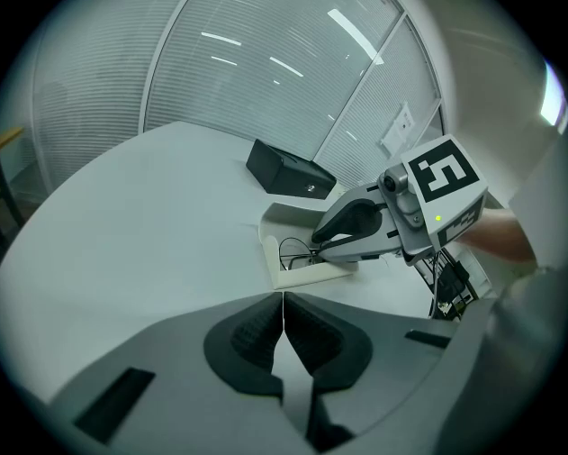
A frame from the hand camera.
### Could you estimate how far the case at column 296, row 278 is from the camera?
Approximately 13.9 cm.

### Do you think the surface at column 313, row 143 or the surface at column 379, row 150 is closer to the camera?
The surface at column 313, row 143.

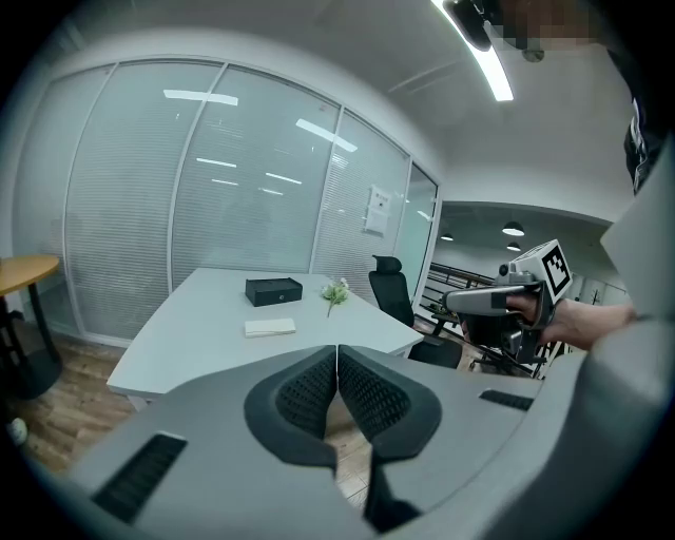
### Could you estimate how far the surface at column 208, row 203 is from the camera?
Approximately 88.5 cm.

### Do you think the surface at column 451, row 208 or the surface at column 281, row 207 is closer to the camera?
The surface at column 281, row 207.

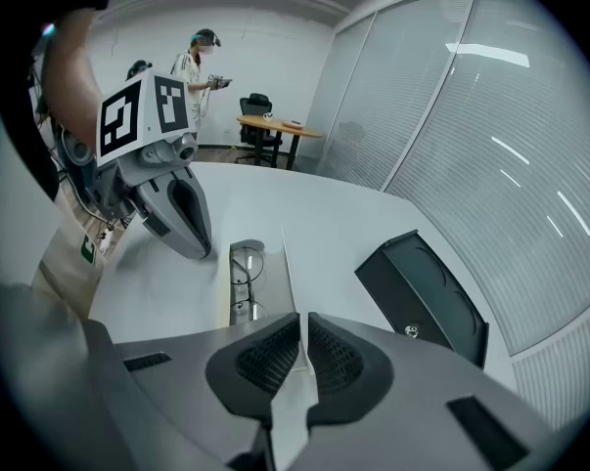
### Could you estimate how far the case at column 423, row 292 is from the camera?
Approximately 15.3 cm.

### Do you think the surface at column 357, row 168 or the surface at column 383, row 269 is closer to the camera?
The surface at column 383, row 269.

